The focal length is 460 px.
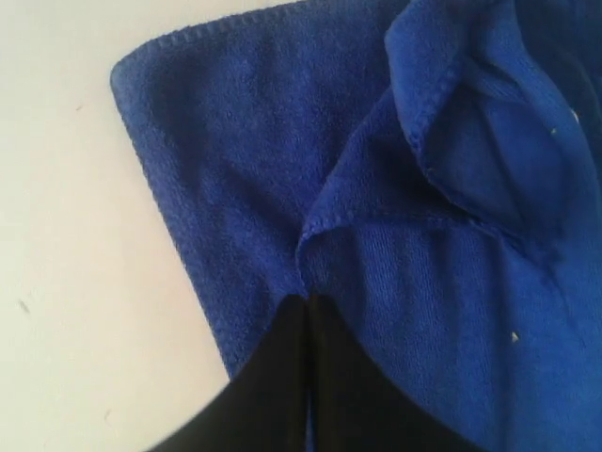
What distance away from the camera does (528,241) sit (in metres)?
0.203

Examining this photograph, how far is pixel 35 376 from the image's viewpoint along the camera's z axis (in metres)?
0.178

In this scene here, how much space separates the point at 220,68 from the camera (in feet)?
0.601

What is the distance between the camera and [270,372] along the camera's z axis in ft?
0.264

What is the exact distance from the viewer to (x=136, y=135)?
0.173 metres

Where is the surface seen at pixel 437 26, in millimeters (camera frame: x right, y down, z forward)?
(50, -64, 168)

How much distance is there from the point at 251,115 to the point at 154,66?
0.040m

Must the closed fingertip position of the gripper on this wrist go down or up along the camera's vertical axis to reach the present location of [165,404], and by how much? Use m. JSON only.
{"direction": "down", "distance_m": 0.049}

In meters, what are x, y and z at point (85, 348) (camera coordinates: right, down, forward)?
(-0.084, 0.056, 0.182)

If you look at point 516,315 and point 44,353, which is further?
point 516,315

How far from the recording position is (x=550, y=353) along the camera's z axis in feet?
0.695

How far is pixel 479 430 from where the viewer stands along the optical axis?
0.209 m

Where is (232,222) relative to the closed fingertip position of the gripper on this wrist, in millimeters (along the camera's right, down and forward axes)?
(-28, -25, 61)

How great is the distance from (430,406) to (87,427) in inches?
5.55

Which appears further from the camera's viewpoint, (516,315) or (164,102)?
(516,315)

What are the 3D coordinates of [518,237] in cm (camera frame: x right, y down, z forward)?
(9.4, 1.4, 20.0)

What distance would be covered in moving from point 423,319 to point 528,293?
0.164 feet

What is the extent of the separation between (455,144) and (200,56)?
108mm

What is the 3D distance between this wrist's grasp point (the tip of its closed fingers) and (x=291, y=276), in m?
0.065

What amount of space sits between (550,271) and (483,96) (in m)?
0.084

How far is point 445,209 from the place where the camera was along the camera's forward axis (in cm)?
19.2

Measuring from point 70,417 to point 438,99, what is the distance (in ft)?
0.602

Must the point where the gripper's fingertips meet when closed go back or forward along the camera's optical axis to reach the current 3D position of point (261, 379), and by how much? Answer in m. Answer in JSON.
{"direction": "back", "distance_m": 0.041}

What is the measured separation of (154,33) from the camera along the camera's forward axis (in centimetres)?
18.8
